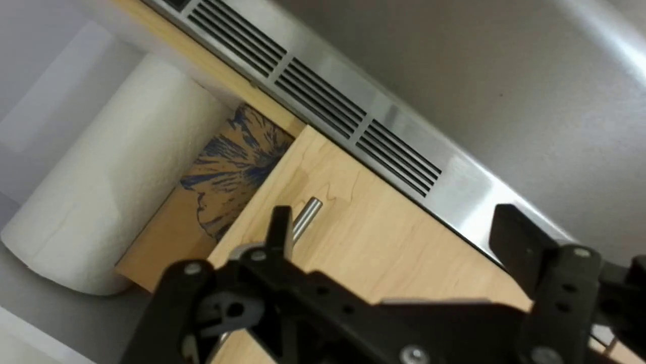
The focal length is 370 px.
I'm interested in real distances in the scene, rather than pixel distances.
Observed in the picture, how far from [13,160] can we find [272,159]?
1.742 feet

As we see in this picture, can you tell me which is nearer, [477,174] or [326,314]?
[326,314]

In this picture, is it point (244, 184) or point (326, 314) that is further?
point (244, 184)

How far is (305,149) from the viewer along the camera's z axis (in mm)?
326

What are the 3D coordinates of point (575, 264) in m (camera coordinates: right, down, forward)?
(0.075, 0.024, 0.111)

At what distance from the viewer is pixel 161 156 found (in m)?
0.443

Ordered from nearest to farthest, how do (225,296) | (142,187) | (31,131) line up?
(225,296)
(142,187)
(31,131)

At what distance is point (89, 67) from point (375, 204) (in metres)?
0.577

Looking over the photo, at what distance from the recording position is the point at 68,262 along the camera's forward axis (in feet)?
1.377

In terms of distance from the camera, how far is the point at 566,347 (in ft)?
0.235

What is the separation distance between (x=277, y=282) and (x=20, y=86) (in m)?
0.725

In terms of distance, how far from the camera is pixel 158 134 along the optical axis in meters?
0.441

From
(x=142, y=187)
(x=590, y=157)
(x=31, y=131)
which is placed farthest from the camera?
(x=31, y=131)

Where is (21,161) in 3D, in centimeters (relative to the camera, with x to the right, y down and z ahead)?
(-49.8, -3.7, 60.9)

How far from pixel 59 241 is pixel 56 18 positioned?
1.316ft

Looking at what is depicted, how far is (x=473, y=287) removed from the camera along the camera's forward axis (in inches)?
13.87

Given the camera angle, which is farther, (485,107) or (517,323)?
(485,107)

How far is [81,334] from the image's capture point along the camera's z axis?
0.386m

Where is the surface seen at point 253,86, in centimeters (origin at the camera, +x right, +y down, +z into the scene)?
(-6.4, -8.7, 33.3)

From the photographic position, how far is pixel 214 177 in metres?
0.336

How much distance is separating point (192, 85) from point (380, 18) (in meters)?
0.262

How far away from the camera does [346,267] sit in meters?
0.331

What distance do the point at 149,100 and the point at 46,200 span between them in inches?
6.43
